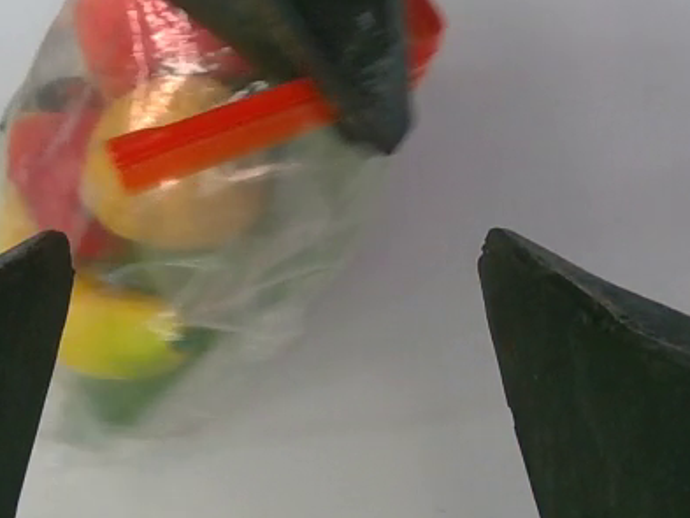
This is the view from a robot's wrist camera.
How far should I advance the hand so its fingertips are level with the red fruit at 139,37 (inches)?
3
